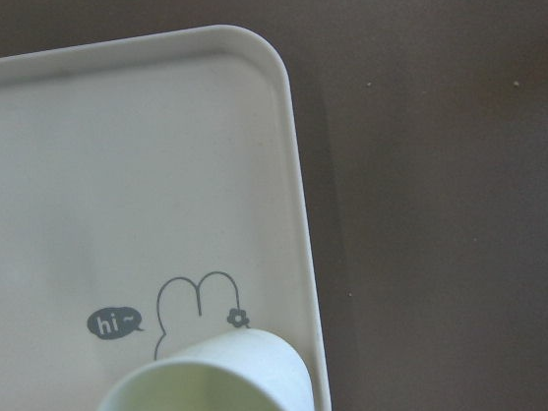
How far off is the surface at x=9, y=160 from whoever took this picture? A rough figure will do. 10 inches
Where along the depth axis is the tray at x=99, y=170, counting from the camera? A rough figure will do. 9 inches
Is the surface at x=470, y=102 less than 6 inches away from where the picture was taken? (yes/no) no
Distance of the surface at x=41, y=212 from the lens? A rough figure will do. 9 inches
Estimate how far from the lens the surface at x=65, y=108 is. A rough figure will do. 10 inches
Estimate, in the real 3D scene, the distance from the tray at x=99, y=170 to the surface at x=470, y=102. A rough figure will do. 8 inches
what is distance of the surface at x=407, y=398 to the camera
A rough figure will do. 9 inches
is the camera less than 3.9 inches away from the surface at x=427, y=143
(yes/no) no
